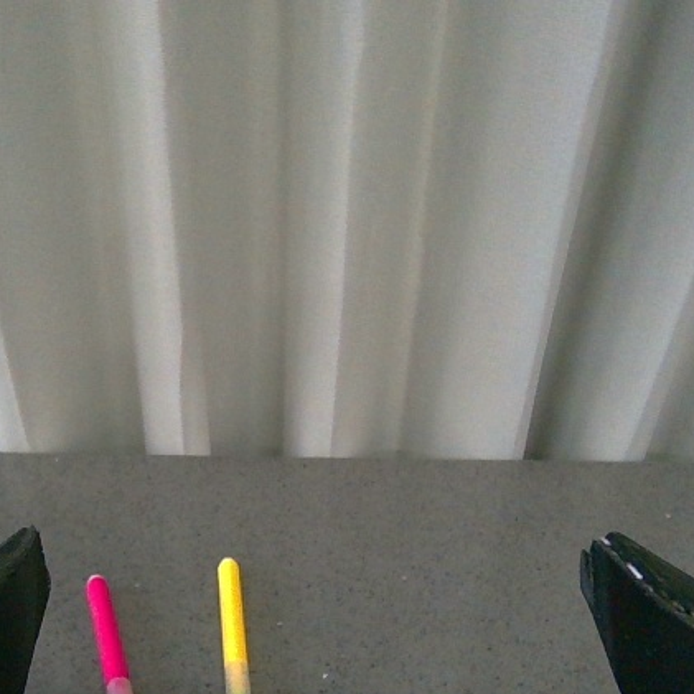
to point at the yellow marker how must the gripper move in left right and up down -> Left by 0.024 metres / down by 0.280 metres
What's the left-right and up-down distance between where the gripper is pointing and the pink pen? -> Left by 0.107 metres / down by 0.281 metres
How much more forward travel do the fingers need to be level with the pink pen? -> 0.231 metres
